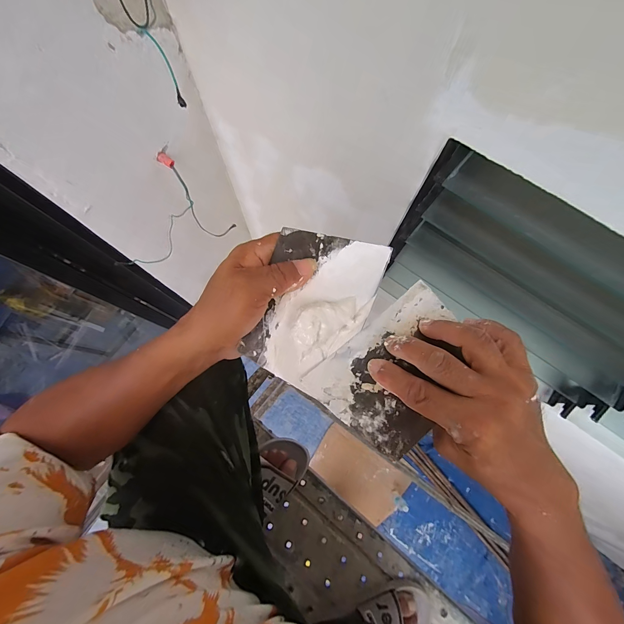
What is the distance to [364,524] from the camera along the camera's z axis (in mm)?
617

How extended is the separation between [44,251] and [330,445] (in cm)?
227.1

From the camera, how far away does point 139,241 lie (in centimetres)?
84.2

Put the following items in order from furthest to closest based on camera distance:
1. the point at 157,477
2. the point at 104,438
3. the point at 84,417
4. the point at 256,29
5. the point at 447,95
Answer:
the point at 256,29, the point at 447,95, the point at 157,477, the point at 104,438, the point at 84,417

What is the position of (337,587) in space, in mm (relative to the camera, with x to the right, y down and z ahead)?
(50, 541, 591)

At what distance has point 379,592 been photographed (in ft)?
1.91

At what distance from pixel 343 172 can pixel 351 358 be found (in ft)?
1.67

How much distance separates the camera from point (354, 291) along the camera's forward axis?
0.860ft

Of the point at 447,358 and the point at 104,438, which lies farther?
the point at 104,438

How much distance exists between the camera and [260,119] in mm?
674

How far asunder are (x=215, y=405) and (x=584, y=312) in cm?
68.2

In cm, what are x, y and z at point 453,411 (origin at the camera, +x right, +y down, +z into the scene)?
(9.5, 6.7, 20.2)

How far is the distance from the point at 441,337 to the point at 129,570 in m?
0.28

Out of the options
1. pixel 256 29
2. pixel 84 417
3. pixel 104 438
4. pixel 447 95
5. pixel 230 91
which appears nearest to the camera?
pixel 84 417

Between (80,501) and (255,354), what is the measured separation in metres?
0.20

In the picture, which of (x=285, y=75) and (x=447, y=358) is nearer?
(x=447, y=358)

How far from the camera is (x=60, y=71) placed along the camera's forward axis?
1.602 ft

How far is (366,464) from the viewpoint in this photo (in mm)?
2456

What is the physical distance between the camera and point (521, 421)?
7.93 inches

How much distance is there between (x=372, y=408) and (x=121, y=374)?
21.7cm

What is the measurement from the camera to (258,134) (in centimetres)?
71.2

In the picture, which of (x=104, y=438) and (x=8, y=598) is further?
(x=104, y=438)

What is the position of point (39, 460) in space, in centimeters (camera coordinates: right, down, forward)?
(-22.6, 12.3, 25.0)
